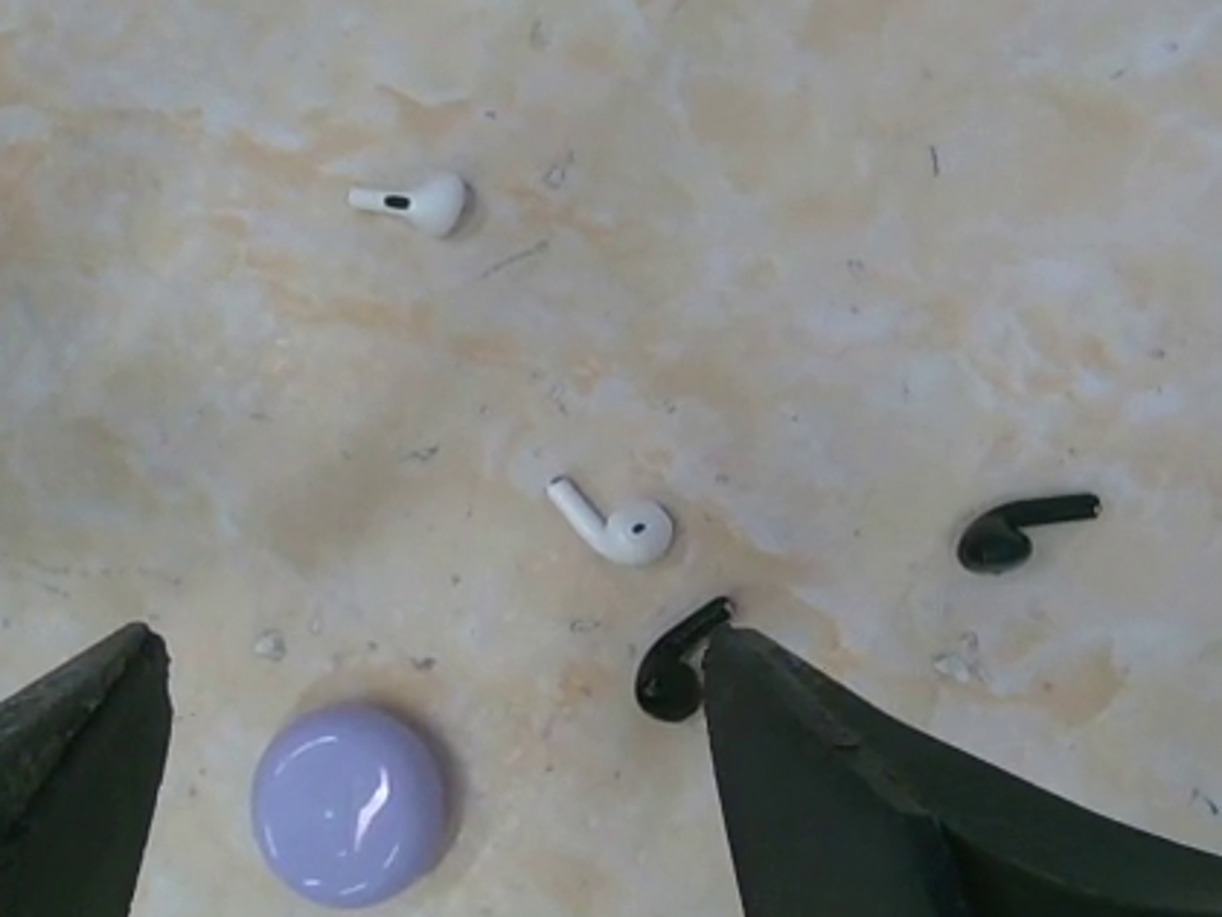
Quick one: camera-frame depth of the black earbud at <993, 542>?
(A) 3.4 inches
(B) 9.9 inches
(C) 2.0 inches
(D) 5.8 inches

B

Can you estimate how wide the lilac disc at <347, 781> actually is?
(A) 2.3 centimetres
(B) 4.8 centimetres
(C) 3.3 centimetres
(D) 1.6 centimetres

B

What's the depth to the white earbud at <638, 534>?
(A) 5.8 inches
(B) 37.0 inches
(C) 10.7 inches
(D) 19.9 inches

C

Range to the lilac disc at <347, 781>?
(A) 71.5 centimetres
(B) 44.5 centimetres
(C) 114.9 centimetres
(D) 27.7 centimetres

D

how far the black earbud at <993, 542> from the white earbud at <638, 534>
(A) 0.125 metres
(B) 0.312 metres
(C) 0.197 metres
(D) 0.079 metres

D

